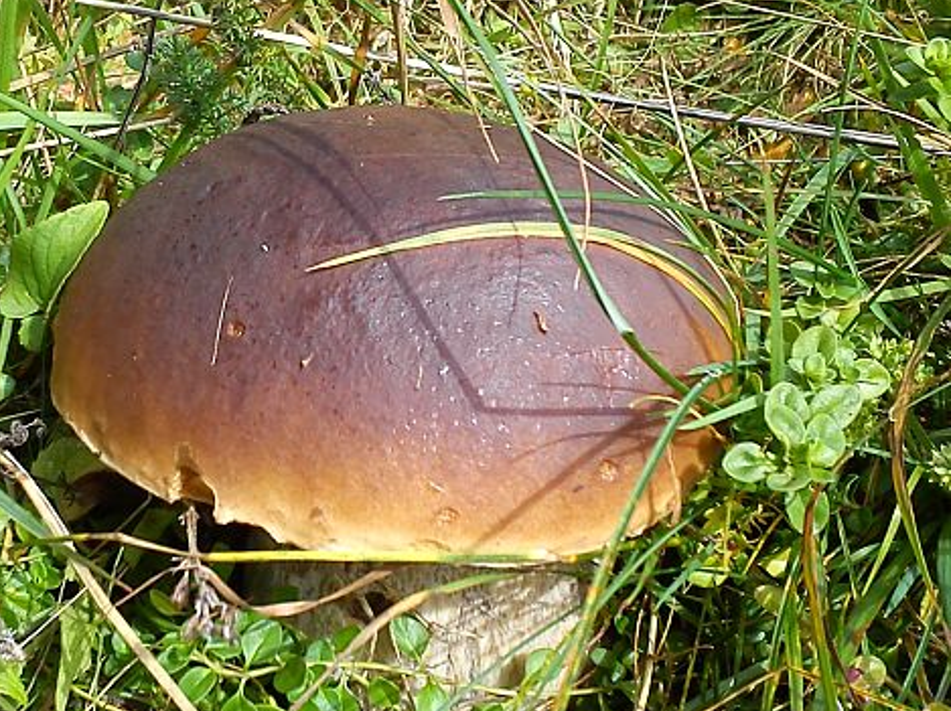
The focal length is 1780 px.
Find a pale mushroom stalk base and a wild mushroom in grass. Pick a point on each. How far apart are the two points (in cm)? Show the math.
Pale mushroom stalk base: at (449, 614), depth ≈ 37.9 cm
Wild mushroom in grass: at (400, 361), depth ≈ 33.6 cm
Difference in the image plane ≈ 5.7 cm
Depth difference = 37.9 - 33.6 = 4.3 cm
Straight-line distance = √(difference in the image plane² + depth difference²) = √(5.7² + 4.3²) = 7.1 cm
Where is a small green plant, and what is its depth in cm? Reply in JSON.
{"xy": [812, 420], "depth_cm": 35.9}
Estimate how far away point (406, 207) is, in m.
0.355
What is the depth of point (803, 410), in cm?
36.0
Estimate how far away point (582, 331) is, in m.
0.345
